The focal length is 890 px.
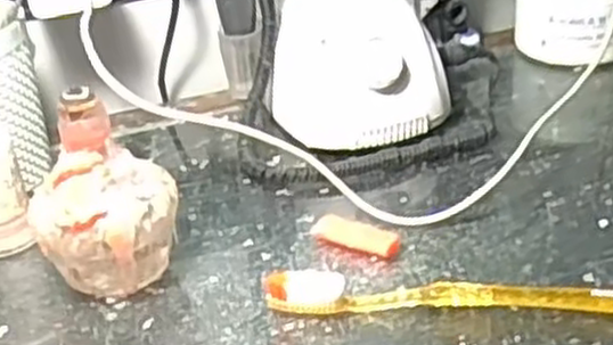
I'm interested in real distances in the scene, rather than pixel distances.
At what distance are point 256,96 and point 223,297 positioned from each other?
0.18 m

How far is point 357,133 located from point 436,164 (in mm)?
53

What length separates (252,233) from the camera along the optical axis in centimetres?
50.5

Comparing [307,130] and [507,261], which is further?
[307,130]

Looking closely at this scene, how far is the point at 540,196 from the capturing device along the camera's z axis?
516 millimetres

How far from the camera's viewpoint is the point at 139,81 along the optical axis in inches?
26.02

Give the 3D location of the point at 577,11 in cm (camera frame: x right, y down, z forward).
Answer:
(19.3, -11.5, 64.3)

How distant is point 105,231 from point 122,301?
0.05m

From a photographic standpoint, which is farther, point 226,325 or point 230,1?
point 230,1

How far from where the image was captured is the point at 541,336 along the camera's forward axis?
0.41 meters

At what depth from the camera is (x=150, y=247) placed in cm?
44.6

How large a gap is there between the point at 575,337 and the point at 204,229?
21.1cm

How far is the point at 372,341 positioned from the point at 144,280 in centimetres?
12.3

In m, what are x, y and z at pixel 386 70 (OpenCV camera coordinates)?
(0.050, -0.064, 0.556)

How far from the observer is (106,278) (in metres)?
0.46

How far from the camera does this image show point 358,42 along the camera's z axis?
22.17 inches

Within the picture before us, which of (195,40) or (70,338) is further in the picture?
(195,40)

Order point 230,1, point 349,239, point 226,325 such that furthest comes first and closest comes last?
point 230,1, point 349,239, point 226,325

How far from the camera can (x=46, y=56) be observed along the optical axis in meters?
0.65

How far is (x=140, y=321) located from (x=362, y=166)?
0.585 feet

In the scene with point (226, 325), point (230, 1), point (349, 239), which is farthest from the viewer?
point (230, 1)

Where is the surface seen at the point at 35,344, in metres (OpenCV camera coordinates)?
(-0.133, 0.085, 0.435)

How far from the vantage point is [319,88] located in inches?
22.47
